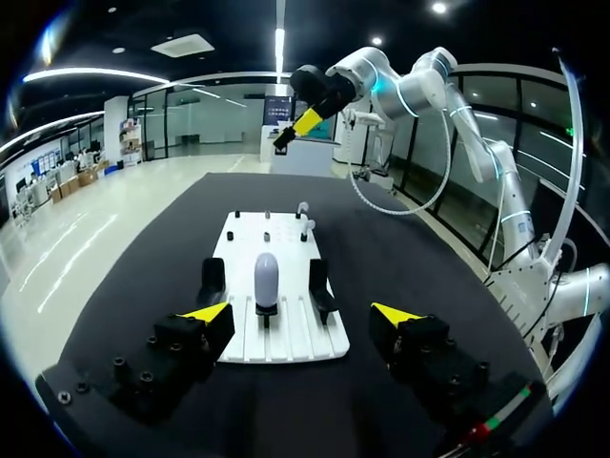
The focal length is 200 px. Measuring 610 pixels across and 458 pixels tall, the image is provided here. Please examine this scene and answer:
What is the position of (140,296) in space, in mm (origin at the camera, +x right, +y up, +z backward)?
(-219, -83, -184)

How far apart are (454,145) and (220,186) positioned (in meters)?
2.869

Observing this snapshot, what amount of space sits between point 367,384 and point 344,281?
0.473ft

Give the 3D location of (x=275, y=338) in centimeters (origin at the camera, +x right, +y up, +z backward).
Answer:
(-3.1, -10.3, -17.5)

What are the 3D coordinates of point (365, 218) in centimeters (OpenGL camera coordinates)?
(13.5, 3.2, -46.1)

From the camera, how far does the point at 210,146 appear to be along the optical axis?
3989 mm

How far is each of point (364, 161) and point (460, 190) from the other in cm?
229.0

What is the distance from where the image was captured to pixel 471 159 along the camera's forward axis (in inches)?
18.74

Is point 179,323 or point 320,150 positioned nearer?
point 179,323

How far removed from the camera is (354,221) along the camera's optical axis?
43.8 centimetres

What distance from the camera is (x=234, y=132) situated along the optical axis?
3.934 m

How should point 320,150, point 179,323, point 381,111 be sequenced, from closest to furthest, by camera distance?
1. point 179,323
2. point 381,111
3. point 320,150

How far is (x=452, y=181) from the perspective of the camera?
85.00 inches

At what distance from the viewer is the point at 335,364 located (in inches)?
6.16

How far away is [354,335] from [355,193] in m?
0.516

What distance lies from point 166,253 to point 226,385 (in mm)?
241

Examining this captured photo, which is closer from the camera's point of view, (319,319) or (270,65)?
(319,319)

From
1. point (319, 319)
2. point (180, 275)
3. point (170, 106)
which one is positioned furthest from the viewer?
point (170, 106)

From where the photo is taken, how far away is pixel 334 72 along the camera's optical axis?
29.6 centimetres

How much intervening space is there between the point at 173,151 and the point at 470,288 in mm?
5548

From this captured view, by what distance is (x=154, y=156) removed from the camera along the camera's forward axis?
3.836m

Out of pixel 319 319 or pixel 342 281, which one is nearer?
pixel 319 319

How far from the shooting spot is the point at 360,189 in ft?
2.242
